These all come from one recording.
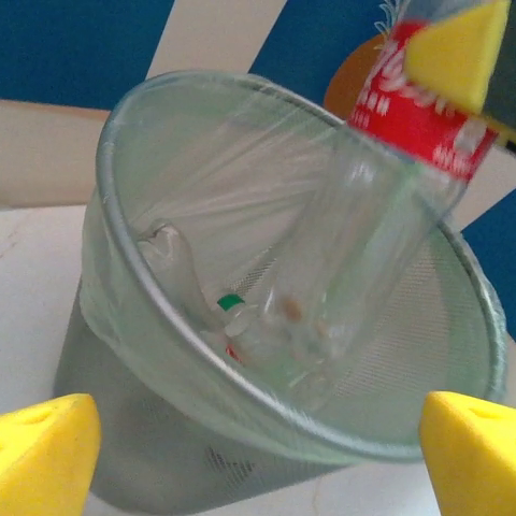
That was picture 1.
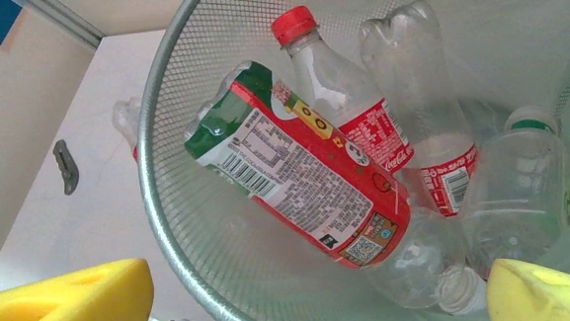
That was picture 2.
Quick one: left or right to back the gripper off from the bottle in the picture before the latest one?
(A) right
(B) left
B
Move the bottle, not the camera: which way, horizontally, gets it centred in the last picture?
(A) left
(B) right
A
